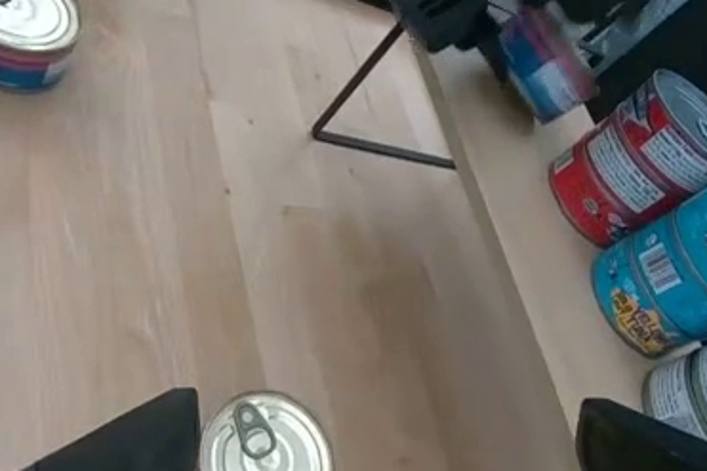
In my own camera frame, to point at the tin lid located at (16,4) I have to go up.
The lateral offset of the tin lid located at (16,4) from the gripper fingertips is 22.3 cm left.
